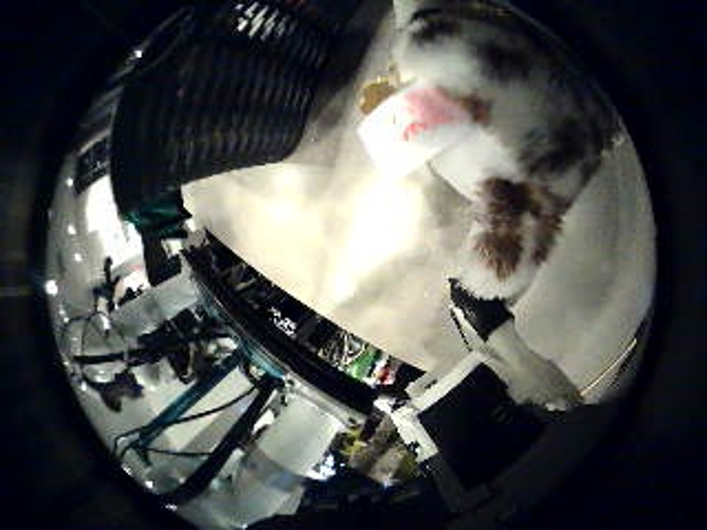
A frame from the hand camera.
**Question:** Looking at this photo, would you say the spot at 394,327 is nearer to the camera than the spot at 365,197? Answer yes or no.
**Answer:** No.

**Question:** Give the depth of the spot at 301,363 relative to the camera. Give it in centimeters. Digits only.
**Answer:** 22.9

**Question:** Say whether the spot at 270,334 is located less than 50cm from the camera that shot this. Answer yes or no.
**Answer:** Yes.

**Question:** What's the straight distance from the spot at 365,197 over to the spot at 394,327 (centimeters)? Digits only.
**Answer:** 12.6

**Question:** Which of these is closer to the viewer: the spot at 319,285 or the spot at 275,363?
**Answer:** spot at 319,285

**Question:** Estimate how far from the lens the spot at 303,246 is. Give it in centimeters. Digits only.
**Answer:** 17.1

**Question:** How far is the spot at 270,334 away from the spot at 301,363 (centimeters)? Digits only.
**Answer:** 7.6

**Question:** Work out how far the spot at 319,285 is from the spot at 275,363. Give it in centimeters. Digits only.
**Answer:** 18.2

